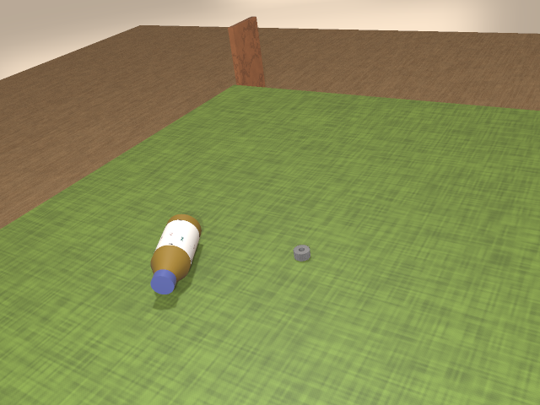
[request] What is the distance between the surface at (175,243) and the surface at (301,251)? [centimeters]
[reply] 16.9cm
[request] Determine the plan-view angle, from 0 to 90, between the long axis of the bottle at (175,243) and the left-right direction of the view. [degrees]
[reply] 85 deg
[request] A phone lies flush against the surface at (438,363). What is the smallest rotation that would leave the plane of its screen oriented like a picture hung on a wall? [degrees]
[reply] 90 deg
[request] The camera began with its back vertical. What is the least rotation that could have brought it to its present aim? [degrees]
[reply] 31 deg
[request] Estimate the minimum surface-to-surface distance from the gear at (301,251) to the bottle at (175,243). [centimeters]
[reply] 13.5cm
